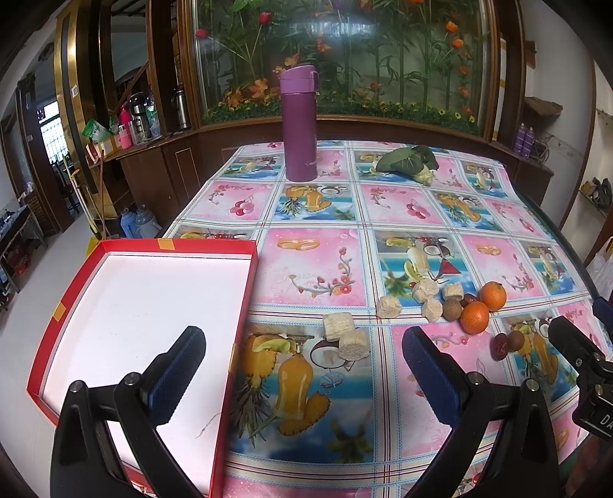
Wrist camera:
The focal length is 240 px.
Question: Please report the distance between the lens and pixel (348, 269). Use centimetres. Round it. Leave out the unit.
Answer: 27

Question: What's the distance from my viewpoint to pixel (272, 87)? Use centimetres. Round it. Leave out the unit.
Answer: 104

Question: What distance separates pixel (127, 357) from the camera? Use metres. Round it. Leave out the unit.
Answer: 0.17

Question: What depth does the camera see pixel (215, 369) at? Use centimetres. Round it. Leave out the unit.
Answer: 18

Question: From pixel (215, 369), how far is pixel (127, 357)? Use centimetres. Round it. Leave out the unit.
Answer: 10

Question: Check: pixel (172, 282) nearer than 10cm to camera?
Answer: No.

